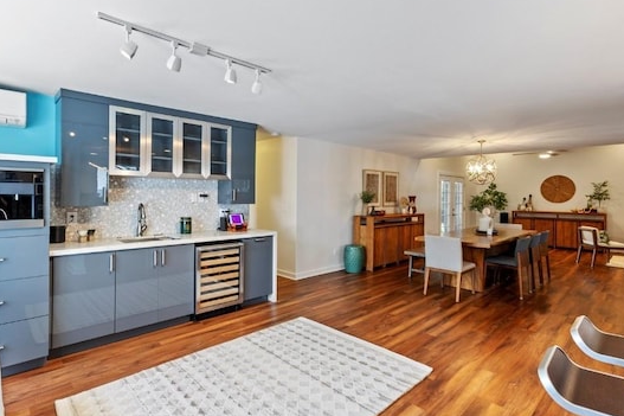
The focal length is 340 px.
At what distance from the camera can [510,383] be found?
258cm

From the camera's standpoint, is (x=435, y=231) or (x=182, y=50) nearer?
(x=182, y=50)

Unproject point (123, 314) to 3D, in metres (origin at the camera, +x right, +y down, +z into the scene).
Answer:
(-1.70, 0.96, 3.08)

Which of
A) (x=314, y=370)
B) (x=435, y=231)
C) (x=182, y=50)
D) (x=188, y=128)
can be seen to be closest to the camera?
(x=182, y=50)

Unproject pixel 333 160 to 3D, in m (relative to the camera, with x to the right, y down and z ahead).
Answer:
(0.36, -0.82, 5.95)

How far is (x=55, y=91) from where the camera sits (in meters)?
2.93

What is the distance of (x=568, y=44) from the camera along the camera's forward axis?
2.09m

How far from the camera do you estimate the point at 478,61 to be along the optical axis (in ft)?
7.71

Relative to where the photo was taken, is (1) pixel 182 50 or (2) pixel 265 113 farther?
(2) pixel 265 113

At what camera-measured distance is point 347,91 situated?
304 centimetres

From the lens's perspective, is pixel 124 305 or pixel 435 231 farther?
pixel 435 231

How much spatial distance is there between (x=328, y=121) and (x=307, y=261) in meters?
2.38

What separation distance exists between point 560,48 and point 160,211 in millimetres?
3808

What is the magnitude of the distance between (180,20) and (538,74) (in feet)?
8.18

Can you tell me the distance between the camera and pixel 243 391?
2.35 meters

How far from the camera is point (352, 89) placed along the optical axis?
2.98 m

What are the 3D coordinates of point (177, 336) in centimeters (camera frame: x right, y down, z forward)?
(-127, 120, 324)

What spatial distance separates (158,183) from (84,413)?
91.9 inches

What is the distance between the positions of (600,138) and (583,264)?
9.76 ft

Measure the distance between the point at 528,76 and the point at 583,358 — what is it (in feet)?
7.80

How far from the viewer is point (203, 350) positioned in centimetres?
295

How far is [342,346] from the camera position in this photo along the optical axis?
3065 mm

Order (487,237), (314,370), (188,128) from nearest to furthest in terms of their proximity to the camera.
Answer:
(314,370) → (188,128) → (487,237)
